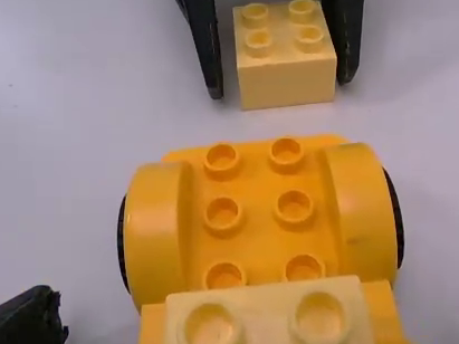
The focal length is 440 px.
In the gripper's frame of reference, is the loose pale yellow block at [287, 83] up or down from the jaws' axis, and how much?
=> You'd move 2.8 centimetres up.
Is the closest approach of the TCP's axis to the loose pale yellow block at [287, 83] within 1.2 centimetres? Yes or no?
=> no
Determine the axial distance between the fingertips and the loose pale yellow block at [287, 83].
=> Roughly 7.0 centimetres ahead of the tips.
